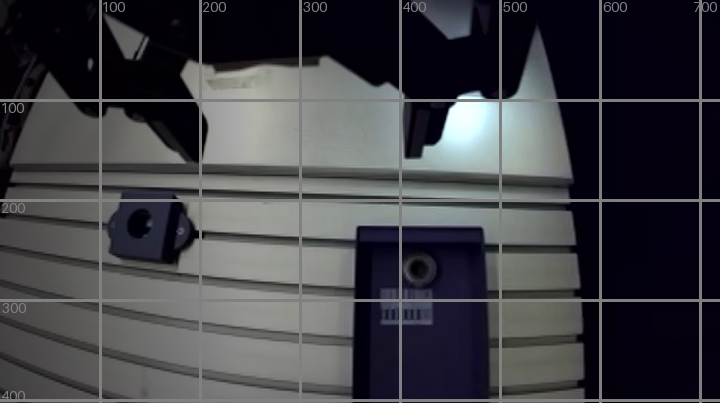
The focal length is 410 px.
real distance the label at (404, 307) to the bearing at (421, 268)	4.2 centimeters
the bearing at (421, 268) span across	3.3 centimeters
